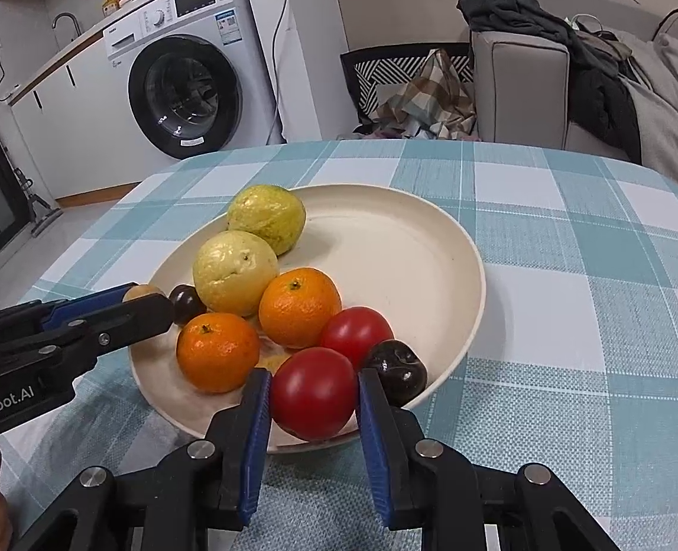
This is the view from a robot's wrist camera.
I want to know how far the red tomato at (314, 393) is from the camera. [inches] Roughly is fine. ~4 inches
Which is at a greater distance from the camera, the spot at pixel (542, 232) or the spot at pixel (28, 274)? the spot at pixel (28, 274)
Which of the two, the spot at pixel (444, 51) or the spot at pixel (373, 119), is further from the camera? the spot at pixel (373, 119)
